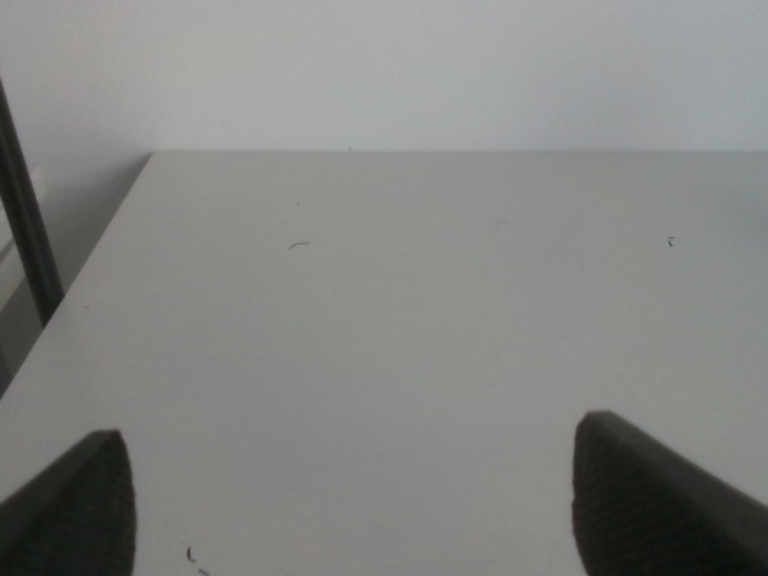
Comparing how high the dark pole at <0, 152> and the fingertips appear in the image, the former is higher.
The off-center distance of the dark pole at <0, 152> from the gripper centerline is 19 cm to the left.
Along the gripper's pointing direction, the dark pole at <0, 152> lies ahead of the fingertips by 31 cm.
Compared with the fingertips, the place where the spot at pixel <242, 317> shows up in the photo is higher.
